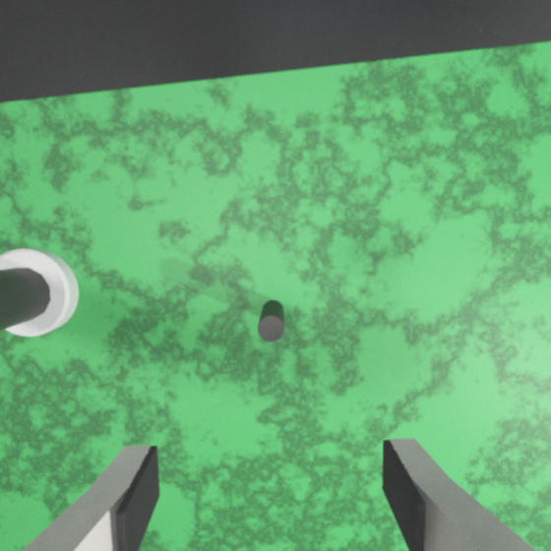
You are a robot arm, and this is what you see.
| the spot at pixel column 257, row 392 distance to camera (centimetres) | 41 |
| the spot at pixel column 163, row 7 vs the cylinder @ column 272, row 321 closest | cylinder @ column 272, row 321 |
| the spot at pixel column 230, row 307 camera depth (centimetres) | 41 |
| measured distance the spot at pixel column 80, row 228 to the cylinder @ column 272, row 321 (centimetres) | 23 |
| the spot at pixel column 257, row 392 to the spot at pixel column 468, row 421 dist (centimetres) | 23 |
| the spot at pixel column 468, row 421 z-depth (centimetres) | 41 |
